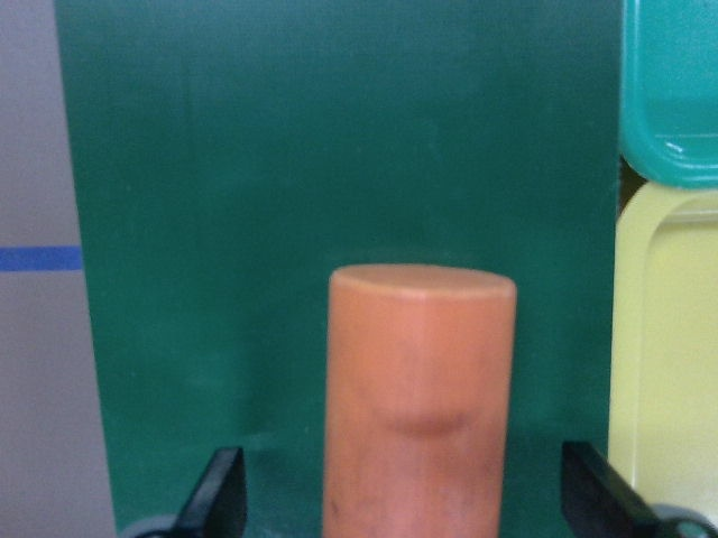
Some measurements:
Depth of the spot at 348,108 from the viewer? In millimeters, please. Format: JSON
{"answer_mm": 141}
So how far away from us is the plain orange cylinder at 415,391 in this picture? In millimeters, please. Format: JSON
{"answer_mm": 126}
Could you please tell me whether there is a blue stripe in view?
Yes, there is.
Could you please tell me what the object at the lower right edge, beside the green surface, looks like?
A pale yellow tray
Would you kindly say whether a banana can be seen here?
No, there isn't one.
